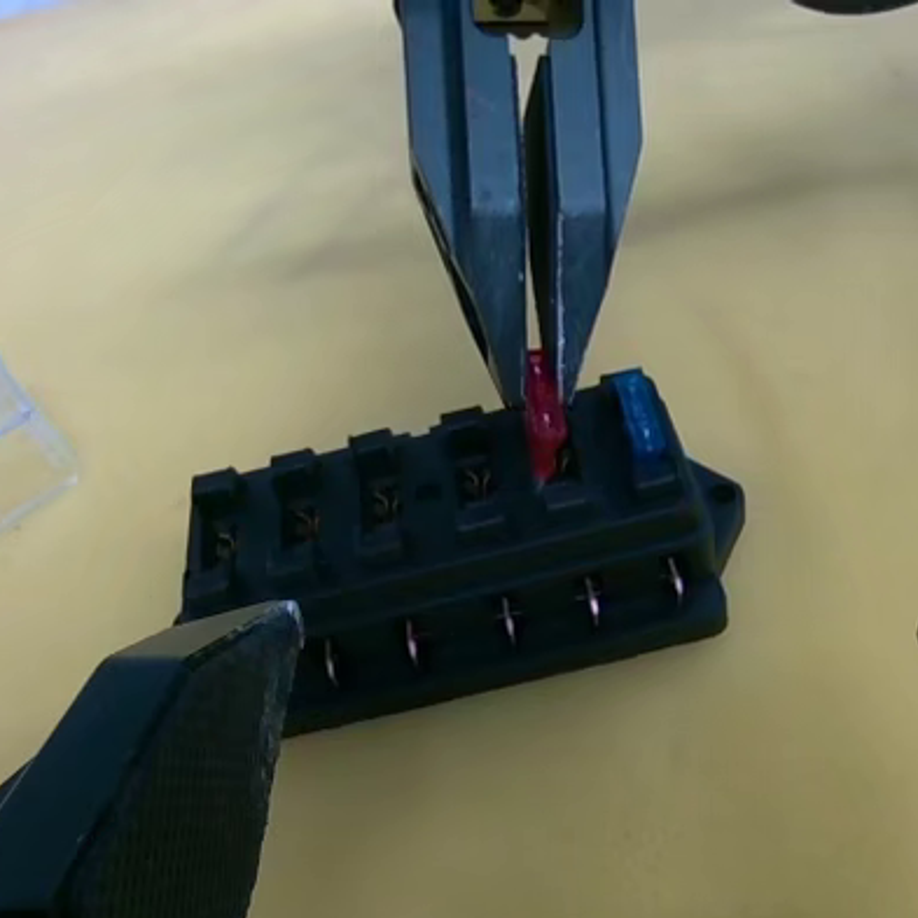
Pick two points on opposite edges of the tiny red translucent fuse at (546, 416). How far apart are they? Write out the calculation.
True span ≈ 2.1 cm
Endpoints: (546, 351), (546, 480)
Span in the image = 480 - 351 = 129 px
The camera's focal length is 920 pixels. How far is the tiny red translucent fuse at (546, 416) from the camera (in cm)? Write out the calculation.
Distance from the camera = focal length · true span / span in the image = 920 · 2.1 / 129 = 15.0 cm
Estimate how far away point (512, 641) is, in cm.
15.6
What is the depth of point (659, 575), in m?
0.15
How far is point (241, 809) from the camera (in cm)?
8.4
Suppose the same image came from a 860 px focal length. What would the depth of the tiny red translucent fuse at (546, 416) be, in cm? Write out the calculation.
Distance from the camera = focal length · true span / span in the image = 860 · 2.1 / 129 = 14.0 cm
